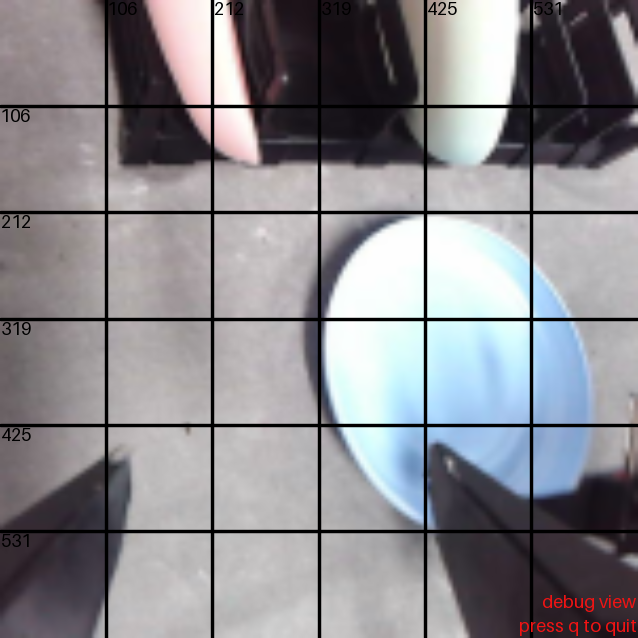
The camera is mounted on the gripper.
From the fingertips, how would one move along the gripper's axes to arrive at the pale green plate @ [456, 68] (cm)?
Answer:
right 8.3 centimeters / up 8.2 centimeters / forward 20.7 centimeters
